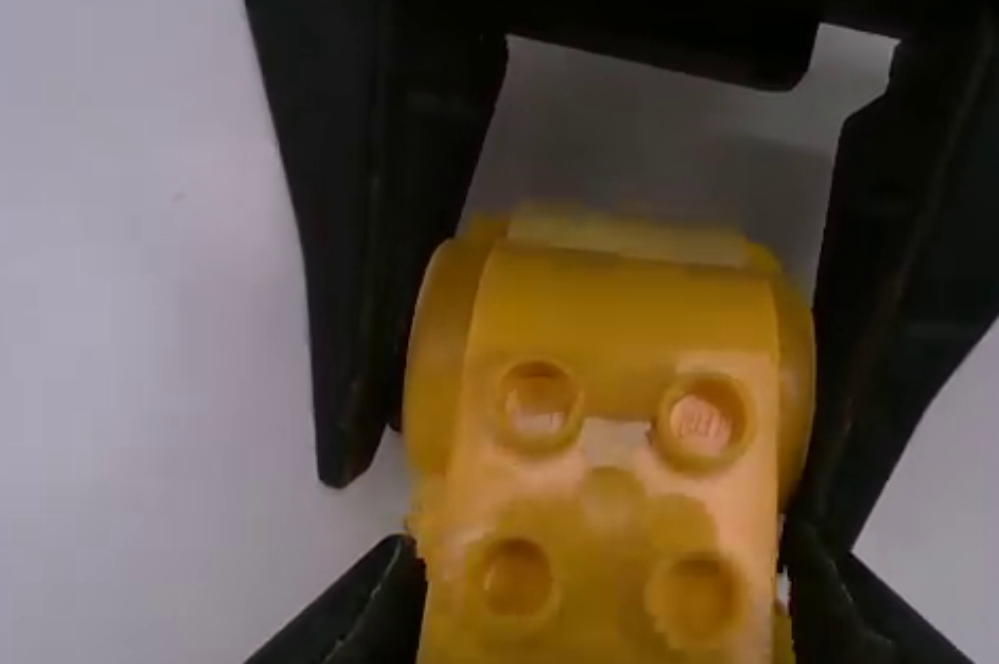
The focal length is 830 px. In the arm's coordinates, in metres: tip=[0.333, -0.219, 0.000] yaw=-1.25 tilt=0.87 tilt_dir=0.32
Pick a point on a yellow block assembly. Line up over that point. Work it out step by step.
Yellow block assembly: at (610, 377)
Where the gripper would land: (606, 584)
Offset right in the picture ≈ 0.001 m
Offset up in the picture ≈ 0.021 m
Picture right, in the arm's axes = (cos(yaw), sin(yaw)) = (cos(-1.25), sin(-1.25)) = (0.315, -0.949)
Picture up, in the arm's axes = (-sin(yaw), cos(yaw)) = (0.949, 0.315)
Move = offset right × picture right + offset up × picture up = 0.001 × (0.315, -0.949) + 0.021 × (0.949, 0.315) = (0.020, 0.006) m
Goal = tip + move = (0.333, -0.219) + (0.020, 0.006) = (0.353, -0.213) m
Length of the move = √(0.020² + 0.006²) = 0.021 m
Lined up before the move (within 0.02 m)? 0.021 ≥ 0.02, so no
